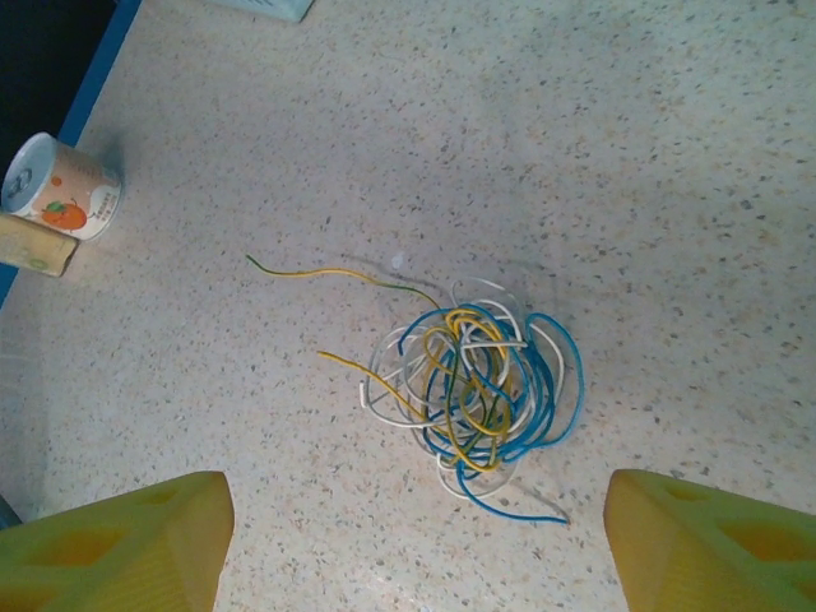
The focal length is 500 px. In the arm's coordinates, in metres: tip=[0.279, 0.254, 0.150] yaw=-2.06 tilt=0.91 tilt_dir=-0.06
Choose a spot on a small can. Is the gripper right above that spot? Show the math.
Small can: at (58, 188)
Going straight down, the gripper lands at: (571, 491)
Gap right in the image ≈ -0.373 m
Gap up in the image ≈ 0.235 m
Image right, in the arm's axes = (cos(yaw), sin(yaw)) = (cos(-2.06), sin(-2.06)) = (-0.470, -0.883)
Image up, in the arm's axes = (-sin(yaw), cos(yaw)) = (0.883, -0.470)
Move = gap right × image right + gap up × image up = -0.373 × (-0.470, -0.883) + 0.235 × (0.883, -0.470) = (0.383, 0.219) m
Goal = tip + move = (0.279, 0.254) + (0.383, 0.219) = (0.662, 0.473) m
Length of the move = √(0.383² + 0.219²) = 0.441 m
Lined up (within 0.02 m)? 0.441 ≥ 0.02, so no
